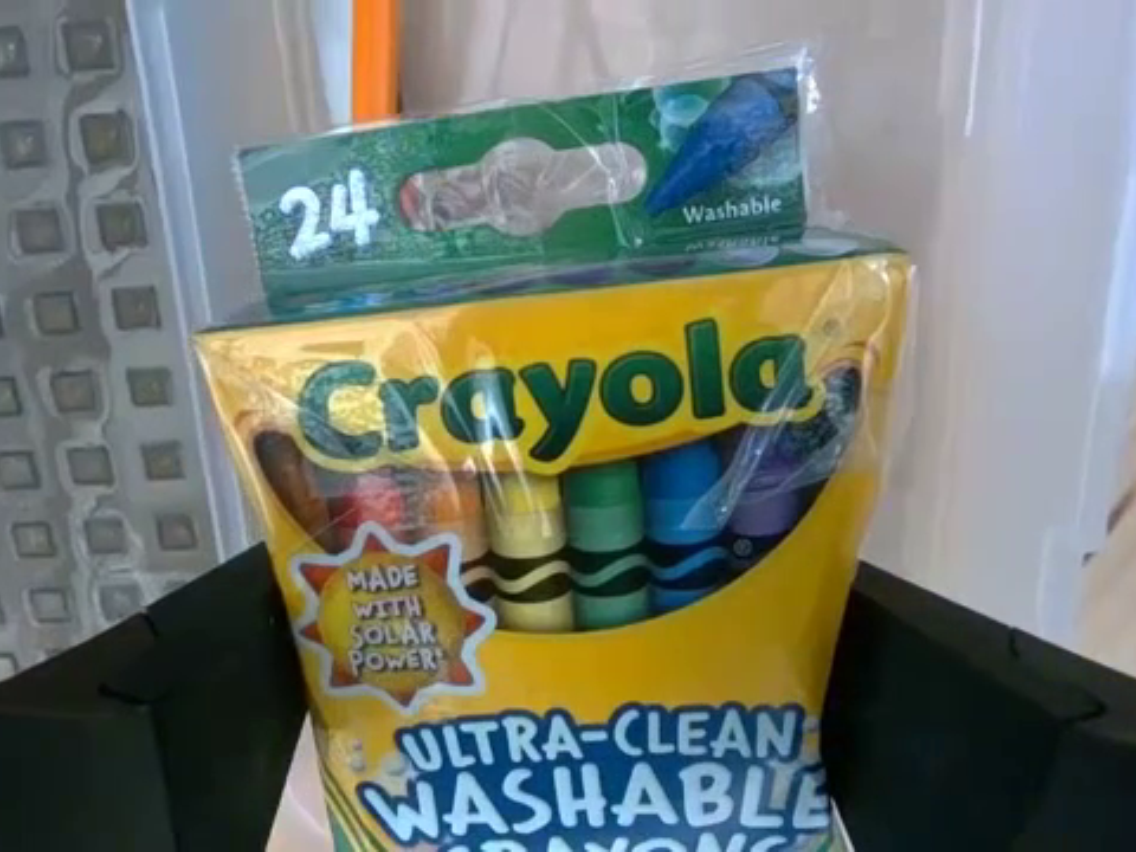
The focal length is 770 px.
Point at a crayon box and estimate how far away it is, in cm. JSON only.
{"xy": [552, 391], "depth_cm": 7.1}
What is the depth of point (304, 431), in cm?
7.5
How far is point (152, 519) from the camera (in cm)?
17.8
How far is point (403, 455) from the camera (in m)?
0.074
